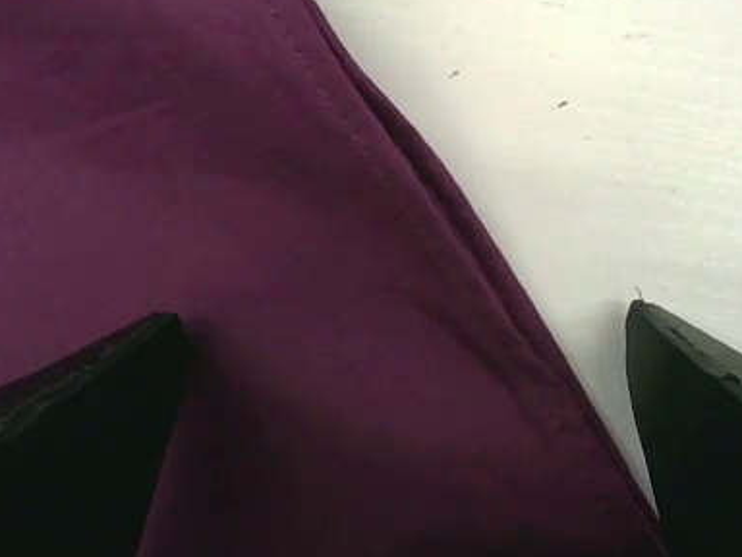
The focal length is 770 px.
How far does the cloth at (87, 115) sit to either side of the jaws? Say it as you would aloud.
six centimetres left
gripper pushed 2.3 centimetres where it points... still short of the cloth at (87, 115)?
yes
